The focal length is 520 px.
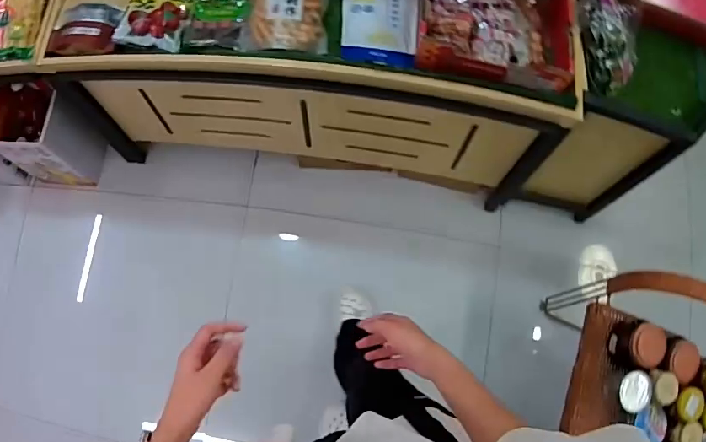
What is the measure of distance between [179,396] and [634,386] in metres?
0.945

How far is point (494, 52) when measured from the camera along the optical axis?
0.976 meters

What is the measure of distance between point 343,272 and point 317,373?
0.300 metres

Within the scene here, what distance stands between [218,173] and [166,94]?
1.395 feet

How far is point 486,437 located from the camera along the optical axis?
0.491 meters

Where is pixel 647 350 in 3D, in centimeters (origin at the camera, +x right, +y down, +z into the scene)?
(66.3, 24.2, 98.1)

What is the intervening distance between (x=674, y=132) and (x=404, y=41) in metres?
0.725

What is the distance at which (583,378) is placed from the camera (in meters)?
1.068

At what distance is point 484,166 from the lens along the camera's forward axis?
1.355m

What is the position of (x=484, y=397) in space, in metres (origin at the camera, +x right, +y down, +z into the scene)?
(0.152, 0.187, 0.537)

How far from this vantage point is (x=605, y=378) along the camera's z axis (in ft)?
3.476

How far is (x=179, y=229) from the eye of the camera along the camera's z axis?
151.1 cm

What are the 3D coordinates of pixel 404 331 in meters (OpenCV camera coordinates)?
(0.067, 0.139, 0.652)

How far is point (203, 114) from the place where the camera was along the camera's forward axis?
4.236 feet

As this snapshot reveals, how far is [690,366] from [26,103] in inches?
76.30

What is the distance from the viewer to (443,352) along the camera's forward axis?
60.6 centimetres

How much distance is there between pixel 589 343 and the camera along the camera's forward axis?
1.083 m
